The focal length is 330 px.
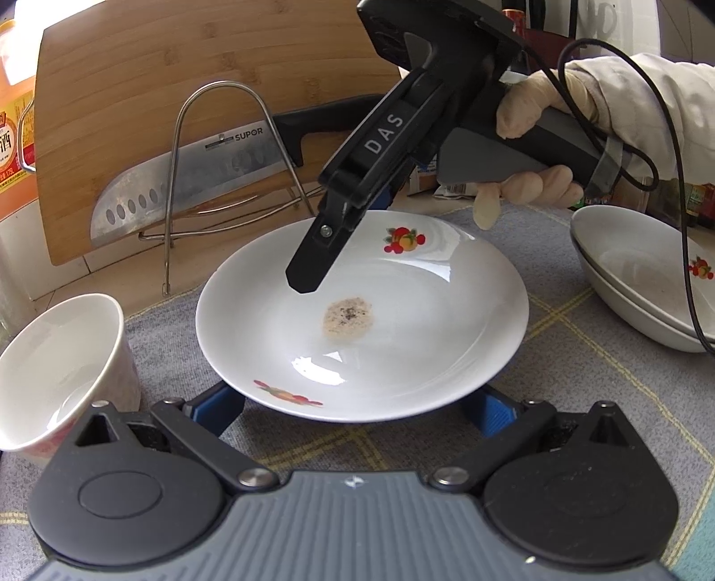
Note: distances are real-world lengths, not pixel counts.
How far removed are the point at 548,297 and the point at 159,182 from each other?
0.347 m

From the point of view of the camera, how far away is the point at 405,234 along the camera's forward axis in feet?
0.700

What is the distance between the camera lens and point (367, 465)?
13.6 centimetres

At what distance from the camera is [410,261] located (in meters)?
0.207

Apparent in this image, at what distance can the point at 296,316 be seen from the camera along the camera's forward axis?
0.179m

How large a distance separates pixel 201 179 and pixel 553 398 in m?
0.325

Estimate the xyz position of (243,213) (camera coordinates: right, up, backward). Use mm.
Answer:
(-133, 105, -380)

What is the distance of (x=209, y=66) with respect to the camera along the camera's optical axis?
255mm

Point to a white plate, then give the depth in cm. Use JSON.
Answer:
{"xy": [425, 313], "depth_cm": 17.7}

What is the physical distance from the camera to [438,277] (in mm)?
191

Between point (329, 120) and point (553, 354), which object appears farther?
point (329, 120)

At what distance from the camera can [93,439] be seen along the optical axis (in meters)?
0.067

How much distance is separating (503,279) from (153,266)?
0.338 meters

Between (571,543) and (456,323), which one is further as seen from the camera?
(456,323)

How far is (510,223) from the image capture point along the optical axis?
32.6 cm

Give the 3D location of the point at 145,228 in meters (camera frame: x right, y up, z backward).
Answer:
(-0.198, 0.068, -0.267)

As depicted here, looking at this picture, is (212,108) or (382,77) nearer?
(212,108)

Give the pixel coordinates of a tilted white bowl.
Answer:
(58, 371)

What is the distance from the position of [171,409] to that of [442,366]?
0.377 ft
